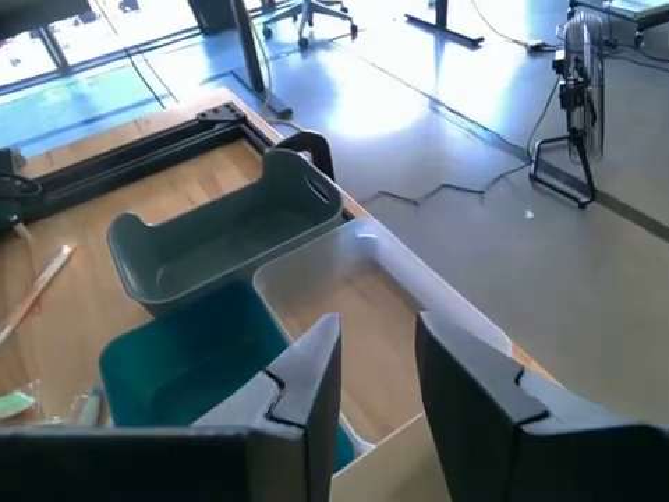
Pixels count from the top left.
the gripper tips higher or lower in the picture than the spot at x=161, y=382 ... higher
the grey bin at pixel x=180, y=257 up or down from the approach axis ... down
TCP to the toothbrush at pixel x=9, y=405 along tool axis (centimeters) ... 21
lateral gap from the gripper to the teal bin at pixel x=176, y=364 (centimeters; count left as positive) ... +15
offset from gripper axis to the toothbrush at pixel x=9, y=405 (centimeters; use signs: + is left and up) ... +29, -20
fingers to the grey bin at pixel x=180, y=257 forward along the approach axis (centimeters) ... 36
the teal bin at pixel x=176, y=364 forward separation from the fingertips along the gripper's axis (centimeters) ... 23
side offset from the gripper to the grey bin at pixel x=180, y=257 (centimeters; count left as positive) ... +19
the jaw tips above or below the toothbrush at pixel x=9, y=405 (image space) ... above
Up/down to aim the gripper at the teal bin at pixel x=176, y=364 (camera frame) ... down
